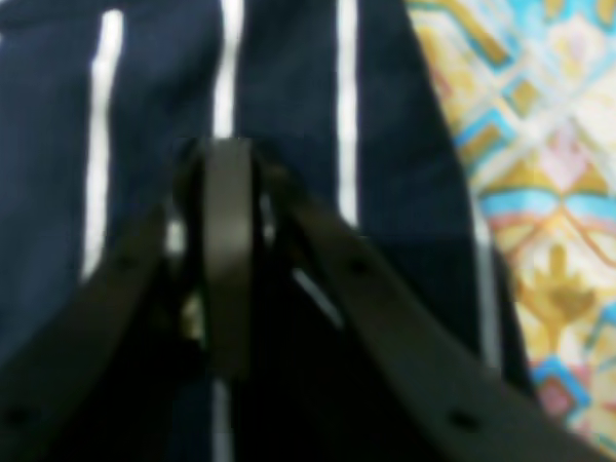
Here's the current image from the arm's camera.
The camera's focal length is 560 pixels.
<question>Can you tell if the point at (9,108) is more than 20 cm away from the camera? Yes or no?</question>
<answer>No</answer>
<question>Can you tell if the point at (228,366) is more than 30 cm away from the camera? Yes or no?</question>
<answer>No</answer>
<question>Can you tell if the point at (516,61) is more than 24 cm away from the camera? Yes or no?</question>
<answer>No</answer>
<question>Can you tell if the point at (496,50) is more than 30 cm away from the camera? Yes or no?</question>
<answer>No</answer>
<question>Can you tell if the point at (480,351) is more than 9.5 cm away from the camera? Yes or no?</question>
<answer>Yes</answer>
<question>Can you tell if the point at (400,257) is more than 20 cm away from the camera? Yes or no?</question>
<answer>No</answer>
